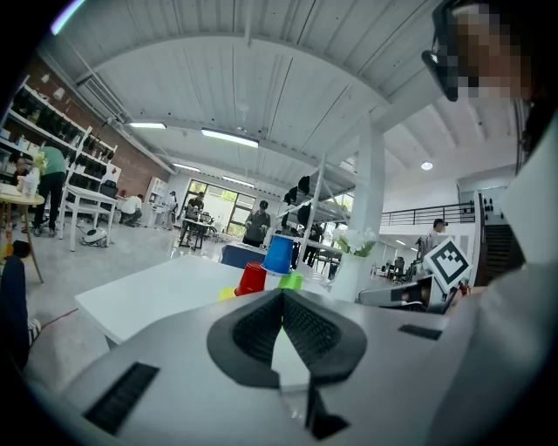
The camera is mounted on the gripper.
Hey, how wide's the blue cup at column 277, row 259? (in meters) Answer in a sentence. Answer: From the image, the width of the blue cup at column 277, row 259 is estimated at 0.051m.
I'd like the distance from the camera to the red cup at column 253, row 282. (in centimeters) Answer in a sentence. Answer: The camera is separated from the red cup at column 253, row 282 by 26.7cm.
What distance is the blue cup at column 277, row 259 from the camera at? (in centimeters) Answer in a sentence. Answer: The estimated depth of the blue cup at column 277, row 259 from the camera is 26.9cm.
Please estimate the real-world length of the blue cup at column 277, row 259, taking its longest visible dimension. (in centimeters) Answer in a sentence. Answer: Tip to tip, the blue cup at column 277, row 259 measures about 7.6cm.
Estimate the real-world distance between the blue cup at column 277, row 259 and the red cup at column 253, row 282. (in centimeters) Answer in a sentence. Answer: From the blue cup at column 277, row 259 to the red cup at column 253, row 282 it is 7.5cm.
